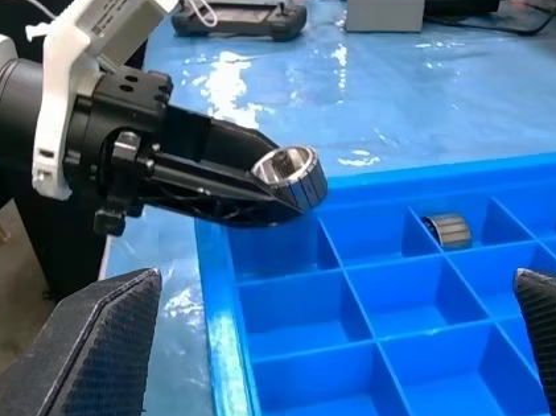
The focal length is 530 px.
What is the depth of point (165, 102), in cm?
23.9
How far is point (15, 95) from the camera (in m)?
0.226
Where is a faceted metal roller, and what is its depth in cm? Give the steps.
Position in the image: (448, 227)
Endpoints: (428, 231), (469, 231)
Span in pixels = 469 − 428 = 41 px
Actual span ≈ 2.1 cm
Depth = focal length × actual span ÷ span in pixels = 530 × 2.1 ÷ 41 = 27.1 cm
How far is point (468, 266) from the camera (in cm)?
26.4
